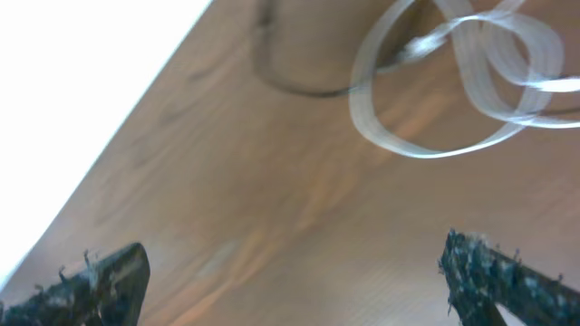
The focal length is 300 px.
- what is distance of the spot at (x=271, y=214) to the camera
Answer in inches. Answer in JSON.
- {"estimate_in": 13.9}
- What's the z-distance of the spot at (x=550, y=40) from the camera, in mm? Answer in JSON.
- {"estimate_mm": 243}
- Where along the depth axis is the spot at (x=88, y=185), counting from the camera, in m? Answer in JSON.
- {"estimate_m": 0.546}
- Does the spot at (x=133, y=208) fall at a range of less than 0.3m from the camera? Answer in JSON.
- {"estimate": false}
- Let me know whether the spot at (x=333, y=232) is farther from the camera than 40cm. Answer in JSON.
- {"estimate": false}
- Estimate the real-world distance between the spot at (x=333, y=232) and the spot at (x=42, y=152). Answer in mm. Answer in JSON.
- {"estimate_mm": 486}
